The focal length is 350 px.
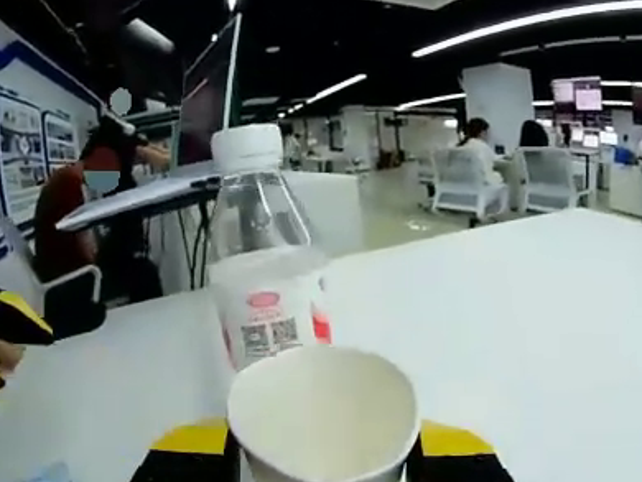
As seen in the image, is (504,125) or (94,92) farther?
(504,125)

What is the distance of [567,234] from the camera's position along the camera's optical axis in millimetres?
540

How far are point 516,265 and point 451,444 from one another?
16.46 inches

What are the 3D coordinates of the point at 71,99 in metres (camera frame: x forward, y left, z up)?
(3.299, 3.129, 1.885)

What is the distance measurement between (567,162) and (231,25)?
256.0cm

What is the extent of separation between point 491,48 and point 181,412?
20.269 ft

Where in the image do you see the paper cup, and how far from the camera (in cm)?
[325, 446], 7.8 cm

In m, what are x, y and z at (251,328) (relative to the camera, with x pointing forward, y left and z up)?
(0.149, 0.031, -0.039)

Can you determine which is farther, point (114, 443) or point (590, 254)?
point (590, 254)

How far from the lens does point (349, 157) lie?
209.46 inches

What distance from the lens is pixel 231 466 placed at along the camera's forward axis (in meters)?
0.08

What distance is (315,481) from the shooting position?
0.223 ft

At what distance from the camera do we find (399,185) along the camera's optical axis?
501.6 cm

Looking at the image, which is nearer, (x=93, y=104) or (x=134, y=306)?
(x=134, y=306)

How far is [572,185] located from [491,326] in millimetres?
2517

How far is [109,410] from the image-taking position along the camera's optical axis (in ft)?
0.70

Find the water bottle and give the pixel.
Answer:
(265, 282)

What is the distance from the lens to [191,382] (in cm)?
25.2

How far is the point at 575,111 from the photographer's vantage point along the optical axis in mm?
2444
